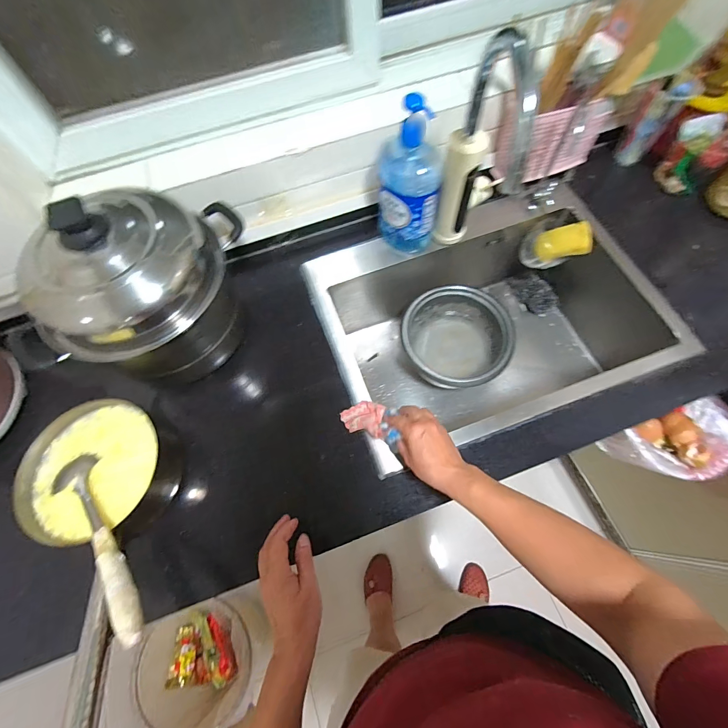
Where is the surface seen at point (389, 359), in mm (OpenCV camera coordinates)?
(60, -10, 830)

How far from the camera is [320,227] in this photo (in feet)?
2.429

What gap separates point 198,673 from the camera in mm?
936

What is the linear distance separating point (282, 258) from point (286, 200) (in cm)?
11.4

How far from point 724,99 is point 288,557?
107.3cm

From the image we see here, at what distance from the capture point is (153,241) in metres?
0.459

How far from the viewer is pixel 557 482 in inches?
47.19

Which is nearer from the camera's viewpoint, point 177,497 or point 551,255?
point 177,497

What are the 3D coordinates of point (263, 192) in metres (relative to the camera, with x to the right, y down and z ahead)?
(-0.188, -0.320, 0.663)

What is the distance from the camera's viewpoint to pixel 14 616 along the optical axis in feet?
2.139

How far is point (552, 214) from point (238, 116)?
0.638 meters

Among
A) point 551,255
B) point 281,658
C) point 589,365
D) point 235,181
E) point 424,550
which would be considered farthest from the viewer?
point 424,550

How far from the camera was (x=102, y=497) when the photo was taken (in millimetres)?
505

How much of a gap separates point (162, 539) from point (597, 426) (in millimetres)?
718

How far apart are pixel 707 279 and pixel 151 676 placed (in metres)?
1.567

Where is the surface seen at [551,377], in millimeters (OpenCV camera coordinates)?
(447, 33, 848)

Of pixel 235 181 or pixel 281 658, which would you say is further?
pixel 235 181

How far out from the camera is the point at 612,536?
111.8 cm

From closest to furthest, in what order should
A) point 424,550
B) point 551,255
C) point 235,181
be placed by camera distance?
point 235,181 < point 551,255 < point 424,550

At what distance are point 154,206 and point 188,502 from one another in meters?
0.451

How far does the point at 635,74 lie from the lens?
23.04 inches

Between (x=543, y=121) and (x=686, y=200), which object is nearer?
(x=543, y=121)

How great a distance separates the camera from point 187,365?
1.906ft
